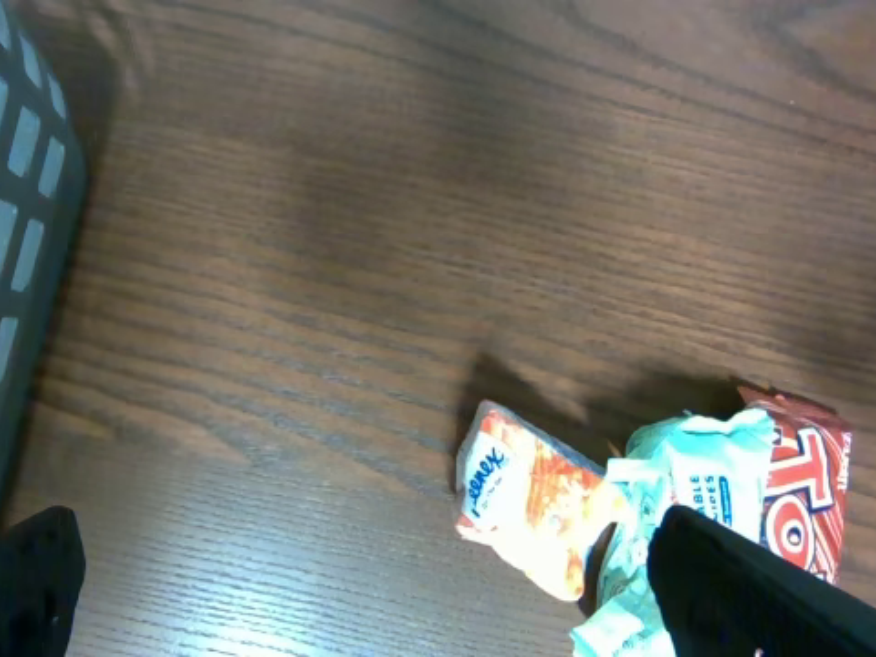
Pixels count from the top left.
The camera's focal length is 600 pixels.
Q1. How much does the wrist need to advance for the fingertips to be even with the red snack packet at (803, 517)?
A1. About 11.1 centimeters along the axis.

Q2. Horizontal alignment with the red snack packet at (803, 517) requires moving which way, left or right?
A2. It's right for the red snack packet at (803, 517).

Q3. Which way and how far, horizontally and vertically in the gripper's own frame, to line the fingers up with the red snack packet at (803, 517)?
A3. Shift 18.0 centimeters to the right and 10.2 centimeters down.

